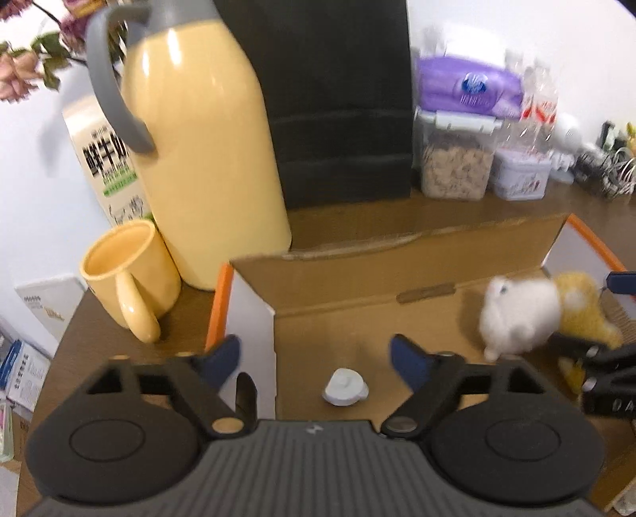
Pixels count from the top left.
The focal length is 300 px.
1. How far is the open brown cardboard box at <417, 278> from where the picture was taken, in inches? Format: JSON
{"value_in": 9.7}
2. I want to know how far the open brown cardboard box at <417, 278> is from the small white plastic cap at <344, 392>. [inches] Format: JSON
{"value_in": 4.6}
3. In this image, is the small white plastic cap at <344, 392> over 4 inches away from the camera? Format: JSON
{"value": true}
4. Work out how far the spot at pixel <113, 208> is from the spot at pixel <415, 268>. [inches] Format: JSON
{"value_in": 13.8}
